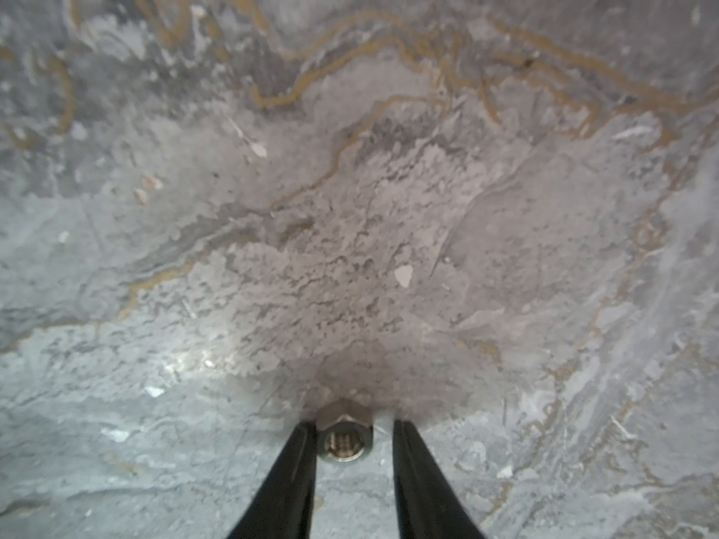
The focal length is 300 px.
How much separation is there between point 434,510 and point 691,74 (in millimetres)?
111

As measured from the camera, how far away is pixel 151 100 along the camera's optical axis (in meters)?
0.062

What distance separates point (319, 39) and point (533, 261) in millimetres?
75

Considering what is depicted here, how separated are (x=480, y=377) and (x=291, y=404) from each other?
0.194 ft

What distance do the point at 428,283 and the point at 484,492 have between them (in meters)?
0.086

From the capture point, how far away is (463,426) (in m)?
0.102

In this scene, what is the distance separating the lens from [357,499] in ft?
0.351

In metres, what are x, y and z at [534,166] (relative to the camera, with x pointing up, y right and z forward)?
(0.024, 0.044, 0.076)

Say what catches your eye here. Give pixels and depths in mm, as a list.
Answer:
- nut (344, 441): 93 mm
- desktop (364, 234): 77 mm

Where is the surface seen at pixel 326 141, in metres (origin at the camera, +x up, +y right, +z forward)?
(0.027, -0.008, 0.069)

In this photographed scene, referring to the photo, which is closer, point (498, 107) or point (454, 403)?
point (498, 107)

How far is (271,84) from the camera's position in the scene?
2.51 inches

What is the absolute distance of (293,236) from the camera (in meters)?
0.075

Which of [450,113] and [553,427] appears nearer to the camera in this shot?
[450,113]

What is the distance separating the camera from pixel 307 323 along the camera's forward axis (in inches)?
3.26

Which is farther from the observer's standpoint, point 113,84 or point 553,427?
point 553,427

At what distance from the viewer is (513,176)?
76 millimetres

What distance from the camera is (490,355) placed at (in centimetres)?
9.4
